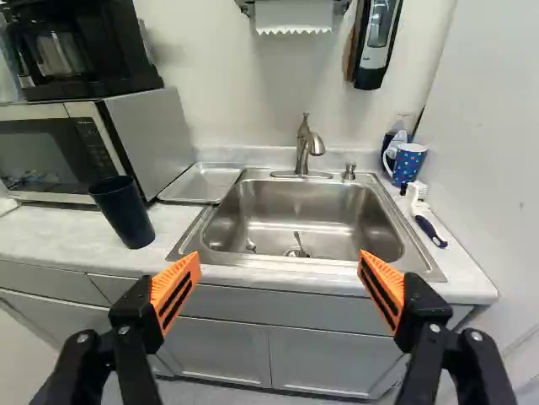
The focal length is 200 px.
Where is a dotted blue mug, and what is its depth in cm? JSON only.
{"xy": [408, 163], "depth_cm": 63.5}
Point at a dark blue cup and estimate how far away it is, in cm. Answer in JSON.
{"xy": [123, 213], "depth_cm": 41.7}
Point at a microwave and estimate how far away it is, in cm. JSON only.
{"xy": [63, 152], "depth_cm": 48.9}
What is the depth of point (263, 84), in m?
0.71
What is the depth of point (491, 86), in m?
0.40
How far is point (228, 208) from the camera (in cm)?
66.9
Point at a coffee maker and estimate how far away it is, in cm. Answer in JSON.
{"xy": [80, 46], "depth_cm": 48.2}
